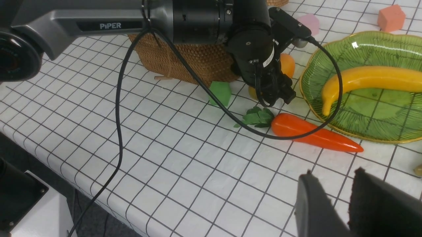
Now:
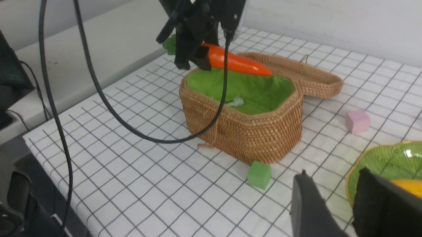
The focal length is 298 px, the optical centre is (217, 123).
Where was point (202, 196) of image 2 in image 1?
[169, 124]
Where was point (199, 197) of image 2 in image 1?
[166, 125]
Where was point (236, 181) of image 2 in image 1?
[199, 104]
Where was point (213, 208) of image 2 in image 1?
[180, 132]
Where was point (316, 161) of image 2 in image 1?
hidden
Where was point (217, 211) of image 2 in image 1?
[185, 133]
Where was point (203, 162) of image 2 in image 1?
[164, 94]
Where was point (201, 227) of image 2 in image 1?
[172, 149]
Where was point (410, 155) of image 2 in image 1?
[357, 46]
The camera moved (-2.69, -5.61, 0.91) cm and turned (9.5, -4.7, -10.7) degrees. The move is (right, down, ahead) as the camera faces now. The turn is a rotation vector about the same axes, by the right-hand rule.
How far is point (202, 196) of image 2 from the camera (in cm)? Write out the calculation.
In image 1: (169, 124)
Lens distortion: small
Corrected for the turn = (169, 124) rotated by (-9.5, 4.7, 10.7) degrees = (189, 167)
Disparity in y = 167 - 196 = -29 px
Pixels from centre = 167 - 123 = 44 px
Depth = (focal length * move down - pixels from centre * move ahead) / disparity = (298 * (-5.61) - 44 * 0.91) / (-29) = (-1671.78 - 40.04) / (-29) = -1711.82 / (-29) = 59.0 cm
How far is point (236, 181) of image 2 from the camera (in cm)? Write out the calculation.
In image 1: (199, 104)
Lens distortion: small
Corrected for the turn = (199, 104) rotated by (-9.5, 4.7, 10.7) degrees = (223, 153)
Disparity in y = 153 - 181 = -28 px
Pixels from centre = 153 - 123 = 30 px
Depth = (focal length * move down - pixels from centre * move ahead) / disparity = (298 * (-5.61) - 30 * 0.91) / (-28) = (-1671.78 - 27.3) / (-28) = -1699.08 / (-28) = 60.7 cm
